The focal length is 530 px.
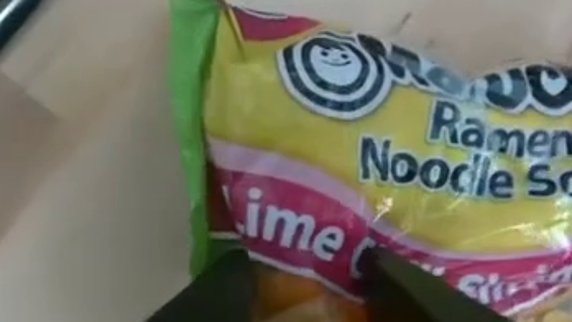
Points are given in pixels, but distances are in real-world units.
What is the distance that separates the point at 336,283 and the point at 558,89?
6.3cm

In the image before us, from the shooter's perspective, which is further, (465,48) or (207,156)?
(465,48)

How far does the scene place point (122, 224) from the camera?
0.117 metres

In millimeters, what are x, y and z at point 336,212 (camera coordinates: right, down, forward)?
(9, 10, 99)

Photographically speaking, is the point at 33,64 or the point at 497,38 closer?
the point at 33,64

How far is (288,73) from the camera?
9.8 cm

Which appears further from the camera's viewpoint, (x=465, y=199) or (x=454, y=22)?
(x=454, y=22)

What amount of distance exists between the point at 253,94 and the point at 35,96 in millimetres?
47

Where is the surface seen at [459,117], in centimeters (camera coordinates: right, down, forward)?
(3.4, -0.8, 10.6)

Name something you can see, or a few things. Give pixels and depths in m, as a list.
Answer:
- packet (426, 193): 0.105 m

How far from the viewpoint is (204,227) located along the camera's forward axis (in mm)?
101

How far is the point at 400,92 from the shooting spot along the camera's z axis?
10.3 centimetres

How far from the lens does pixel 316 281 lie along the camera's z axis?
100mm

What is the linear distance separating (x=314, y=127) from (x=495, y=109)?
1.54 inches

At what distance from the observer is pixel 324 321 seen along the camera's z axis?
101 mm

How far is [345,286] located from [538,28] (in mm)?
107

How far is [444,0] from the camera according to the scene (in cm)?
14.6

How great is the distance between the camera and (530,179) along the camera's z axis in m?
0.112
